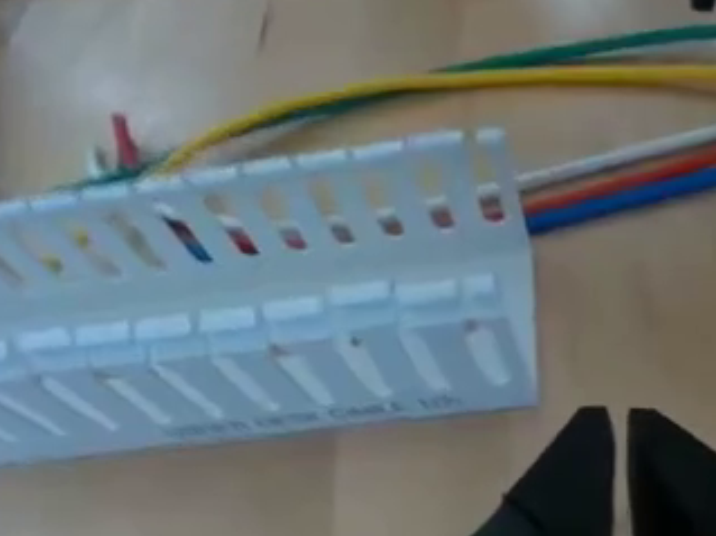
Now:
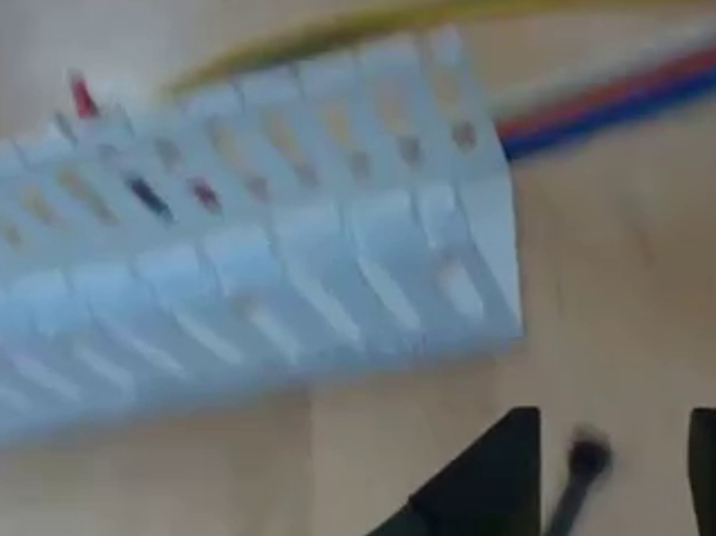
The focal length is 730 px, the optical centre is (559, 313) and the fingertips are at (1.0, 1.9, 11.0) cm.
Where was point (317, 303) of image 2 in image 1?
[349, 359]
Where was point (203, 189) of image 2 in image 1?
[242, 238]
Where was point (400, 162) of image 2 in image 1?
[432, 229]
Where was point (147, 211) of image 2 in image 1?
[188, 254]
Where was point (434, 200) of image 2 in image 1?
[472, 281]
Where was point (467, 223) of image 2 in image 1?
[500, 302]
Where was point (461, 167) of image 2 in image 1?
[487, 238]
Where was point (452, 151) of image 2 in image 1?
[480, 223]
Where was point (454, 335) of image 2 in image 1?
[475, 397]
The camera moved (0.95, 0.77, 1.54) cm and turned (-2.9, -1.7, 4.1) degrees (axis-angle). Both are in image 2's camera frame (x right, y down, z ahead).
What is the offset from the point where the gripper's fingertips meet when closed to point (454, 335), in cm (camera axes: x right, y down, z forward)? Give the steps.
Match in image 1: (475, 397)
Lens distortion: small
With the camera's turn undone = (475, 397) rotated by (2.9, 1.7, -4.1) degrees = (502, 365)
Shift in x = 502 - 454 = 48 px
Pixels from centre = 502 - 559 = -57 px
Depth = (focal length · move right - pixels from centre · move ahead) / shift = (730 · 0.95 - (-57) · 1.54) / 48 = (693.5 - (-87.78)) / 48 = 781.28 / 48 = 16.3 cm
Right of the camera = (x - centre x) · depth / focal length = (454 - 559) · 16.3 / 730 = -2.3 cm
Down from the camera = (y - centre y) · depth / focal length = (335 - 313) · 16.3 / 730 = 0.5 cm
From the fingertips = (right, down, depth) - fingertips = (-2.3, 0.5, 16.3) - (1.0, 1.9, 11.0) = (-3.3, -1.4, 5.3) cm
Is that point where the fingertips would close? no
